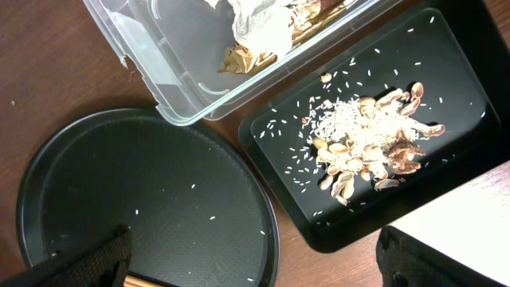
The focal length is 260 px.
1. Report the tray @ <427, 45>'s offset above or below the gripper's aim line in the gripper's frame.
5.1 centimetres up
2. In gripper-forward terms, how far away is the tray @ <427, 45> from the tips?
around 23.7 centimetres
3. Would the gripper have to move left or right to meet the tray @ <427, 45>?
right
